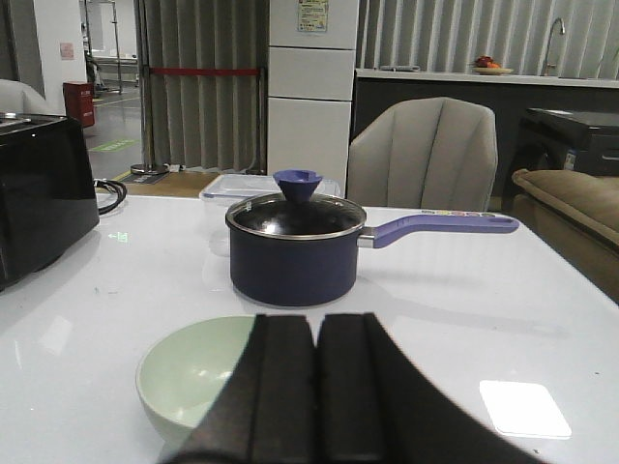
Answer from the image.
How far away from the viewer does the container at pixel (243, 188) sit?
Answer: 72.5 centimeters
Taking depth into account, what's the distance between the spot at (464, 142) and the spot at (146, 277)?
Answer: 117.2 centimeters
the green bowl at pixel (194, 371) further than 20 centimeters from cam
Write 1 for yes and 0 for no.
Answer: 1
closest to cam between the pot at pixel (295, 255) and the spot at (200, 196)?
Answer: The pot at pixel (295, 255)
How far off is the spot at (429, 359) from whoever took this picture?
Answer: 46.8 centimeters
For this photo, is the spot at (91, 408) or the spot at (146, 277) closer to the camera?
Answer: The spot at (91, 408)
